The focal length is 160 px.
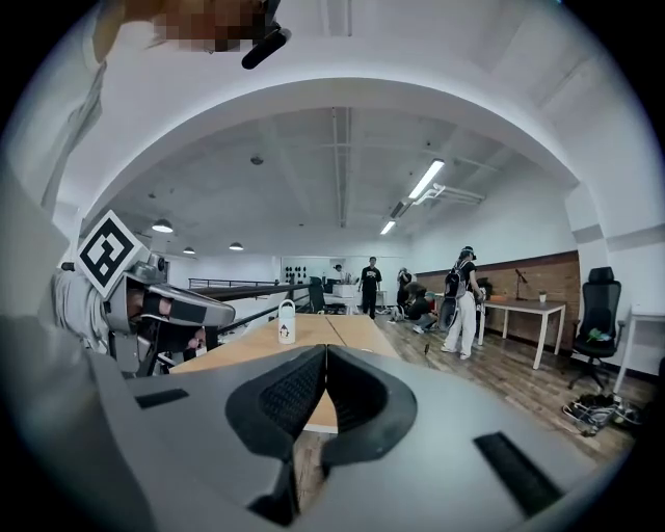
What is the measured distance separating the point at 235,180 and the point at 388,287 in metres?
5.62

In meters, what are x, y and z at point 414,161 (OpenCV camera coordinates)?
(1.620, -2.077, 2.462)

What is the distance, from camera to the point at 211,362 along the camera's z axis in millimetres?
456

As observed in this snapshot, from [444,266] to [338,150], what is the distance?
388.5 centimetres

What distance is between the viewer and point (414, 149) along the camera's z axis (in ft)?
6.22

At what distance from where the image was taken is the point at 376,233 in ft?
18.12

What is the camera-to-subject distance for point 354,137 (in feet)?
6.93

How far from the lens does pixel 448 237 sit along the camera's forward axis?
3.57 metres

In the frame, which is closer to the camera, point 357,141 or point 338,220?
point 357,141

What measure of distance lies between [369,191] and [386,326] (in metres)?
3.38

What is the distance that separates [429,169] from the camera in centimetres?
201.2

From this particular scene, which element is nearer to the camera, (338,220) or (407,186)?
(407,186)

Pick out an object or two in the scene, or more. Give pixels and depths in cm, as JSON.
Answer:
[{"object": "bottle", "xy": [286, 322], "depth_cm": 71.8}]

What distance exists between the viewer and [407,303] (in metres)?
4.17

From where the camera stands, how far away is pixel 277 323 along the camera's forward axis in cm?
108.1

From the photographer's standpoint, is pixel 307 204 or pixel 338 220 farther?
pixel 338 220

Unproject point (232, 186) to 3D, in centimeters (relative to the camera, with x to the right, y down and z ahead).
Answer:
(-251.9, -212.1, 336.6)

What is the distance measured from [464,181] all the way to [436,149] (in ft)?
3.81
